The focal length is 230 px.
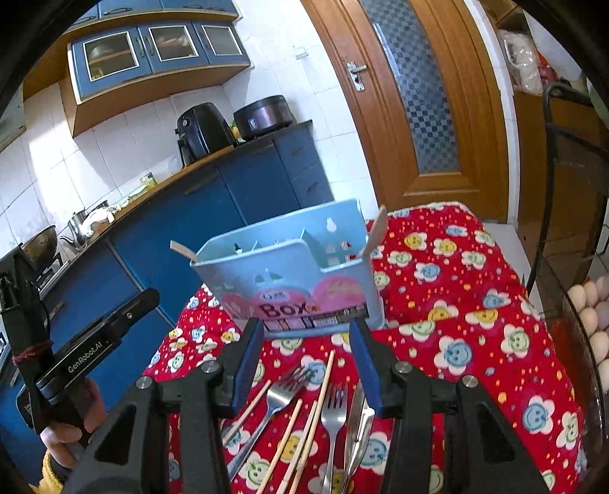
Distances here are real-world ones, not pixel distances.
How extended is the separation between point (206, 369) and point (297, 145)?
50.98 inches

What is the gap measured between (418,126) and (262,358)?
1.29 meters

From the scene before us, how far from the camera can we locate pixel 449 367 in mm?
171

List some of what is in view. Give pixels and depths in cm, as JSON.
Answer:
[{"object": "red flowered tabletop", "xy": [476, 304], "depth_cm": 21.9}, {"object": "upright blue utensil box", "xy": [293, 281], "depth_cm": 21.4}]

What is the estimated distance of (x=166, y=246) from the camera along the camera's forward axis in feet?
2.02

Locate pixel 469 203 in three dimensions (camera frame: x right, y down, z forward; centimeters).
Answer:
(96.7, -35.4, 109.0)

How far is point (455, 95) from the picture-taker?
29.93 inches

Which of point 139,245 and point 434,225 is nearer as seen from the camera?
point 434,225

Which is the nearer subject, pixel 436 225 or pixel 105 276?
pixel 436 225

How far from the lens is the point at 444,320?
0.21 metres

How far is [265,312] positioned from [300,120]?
54.31 inches

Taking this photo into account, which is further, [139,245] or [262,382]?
[139,245]

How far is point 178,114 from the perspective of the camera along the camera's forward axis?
3.329 ft

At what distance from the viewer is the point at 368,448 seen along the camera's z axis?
0.478 feet

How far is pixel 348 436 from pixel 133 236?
672 millimetres

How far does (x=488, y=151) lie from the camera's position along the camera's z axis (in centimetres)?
84.7

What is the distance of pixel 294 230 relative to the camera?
258 mm

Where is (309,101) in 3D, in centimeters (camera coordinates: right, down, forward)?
(2.4, -97.0, 114.9)
